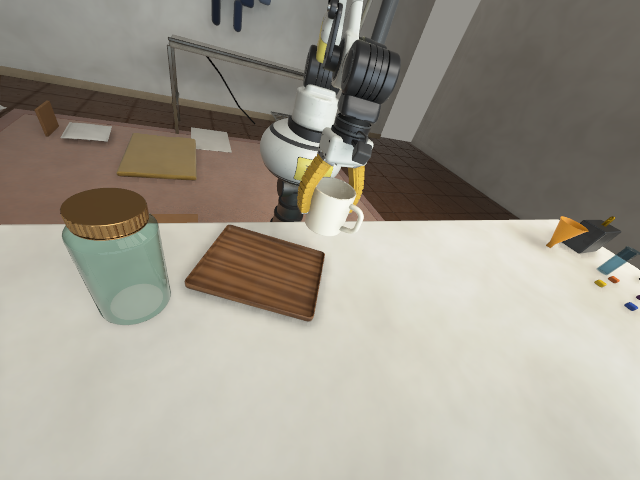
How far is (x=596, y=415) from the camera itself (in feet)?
1.789

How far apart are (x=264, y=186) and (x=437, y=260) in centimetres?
198.9

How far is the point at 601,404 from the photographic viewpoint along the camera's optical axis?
1.873 feet

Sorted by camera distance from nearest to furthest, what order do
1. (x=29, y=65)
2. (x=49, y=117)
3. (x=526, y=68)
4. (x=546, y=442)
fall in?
(x=546, y=442) < (x=49, y=117) < (x=29, y=65) < (x=526, y=68)

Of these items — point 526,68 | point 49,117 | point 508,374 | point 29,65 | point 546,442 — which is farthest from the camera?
point 526,68

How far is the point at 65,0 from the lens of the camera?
264.5cm

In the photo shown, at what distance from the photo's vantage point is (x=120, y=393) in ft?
1.186

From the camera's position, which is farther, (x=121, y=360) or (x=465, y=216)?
(x=465, y=216)

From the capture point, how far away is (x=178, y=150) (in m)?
2.475

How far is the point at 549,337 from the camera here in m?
0.697

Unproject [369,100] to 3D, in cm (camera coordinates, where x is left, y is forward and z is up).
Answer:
(-7.9, 39.2, 22.2)

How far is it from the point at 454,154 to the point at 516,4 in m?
2.166

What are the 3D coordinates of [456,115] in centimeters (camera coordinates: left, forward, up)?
(-254.1, 458.6, 231.7)

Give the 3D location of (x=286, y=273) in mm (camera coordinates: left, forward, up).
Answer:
(84, 616, -84)

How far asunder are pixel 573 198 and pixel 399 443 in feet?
14.093

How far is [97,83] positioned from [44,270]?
4104 mm

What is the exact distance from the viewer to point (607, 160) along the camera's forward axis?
291.2cm

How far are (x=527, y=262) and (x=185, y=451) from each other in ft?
4.067

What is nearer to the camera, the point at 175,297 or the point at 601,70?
the point at 175,297

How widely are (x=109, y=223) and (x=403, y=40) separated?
523.7cm

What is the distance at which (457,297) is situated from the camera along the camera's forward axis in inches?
28.46

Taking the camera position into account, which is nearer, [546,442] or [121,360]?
[121,360]

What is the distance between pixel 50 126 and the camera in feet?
7.155
